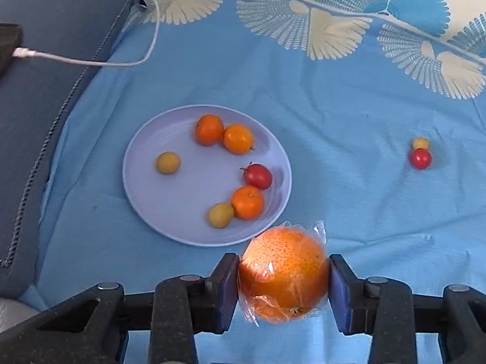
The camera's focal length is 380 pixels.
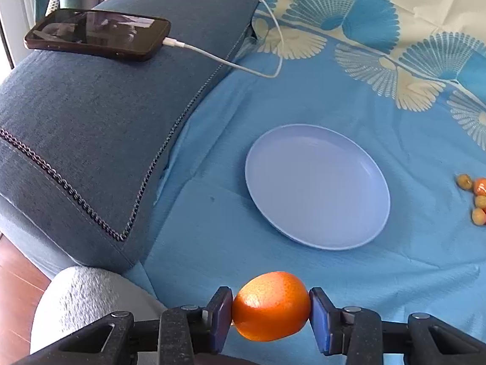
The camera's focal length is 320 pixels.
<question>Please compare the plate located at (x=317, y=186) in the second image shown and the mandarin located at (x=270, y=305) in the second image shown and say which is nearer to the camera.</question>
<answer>mandarin</answer>
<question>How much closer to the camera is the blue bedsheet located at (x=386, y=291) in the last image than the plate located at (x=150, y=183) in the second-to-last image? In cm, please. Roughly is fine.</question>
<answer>7</answer>
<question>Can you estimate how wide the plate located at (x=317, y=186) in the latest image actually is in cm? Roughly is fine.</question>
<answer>19</answer>
